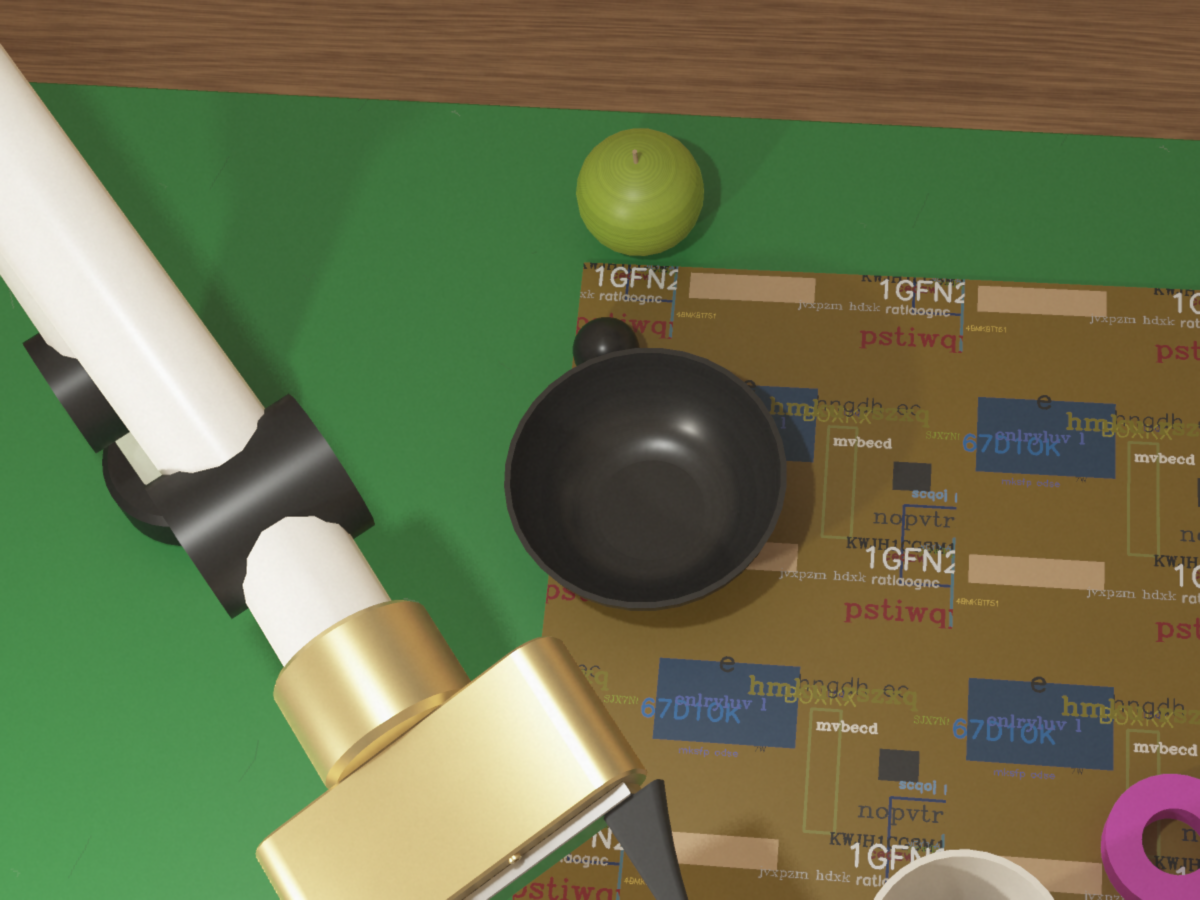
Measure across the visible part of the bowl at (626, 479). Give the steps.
Actual size ≈ 14.1 cm
Edges: (504, 479), (786, 479)
Size in the image = 786 − 504 = 282 px
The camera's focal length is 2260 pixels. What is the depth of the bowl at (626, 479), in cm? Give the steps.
Distance = focal length × actual size / size in the image = 2260 × 14.1 / 282 = 113.0 cm
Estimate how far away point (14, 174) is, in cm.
87.4
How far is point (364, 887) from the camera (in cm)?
83.1
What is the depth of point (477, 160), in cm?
127.1
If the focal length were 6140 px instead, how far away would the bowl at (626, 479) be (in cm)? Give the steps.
Distance = focal length × actual size / size in the image = 6140 × 14.1 / 282 = 307.0 cm
